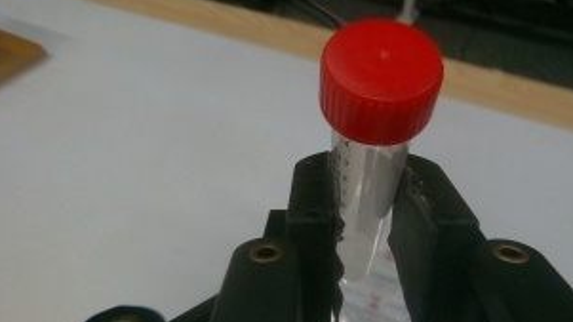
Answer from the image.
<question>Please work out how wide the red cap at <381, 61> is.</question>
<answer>1.6 cm</answer>
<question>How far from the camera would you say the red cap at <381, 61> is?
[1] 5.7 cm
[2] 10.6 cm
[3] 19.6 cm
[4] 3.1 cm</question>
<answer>1</answer>
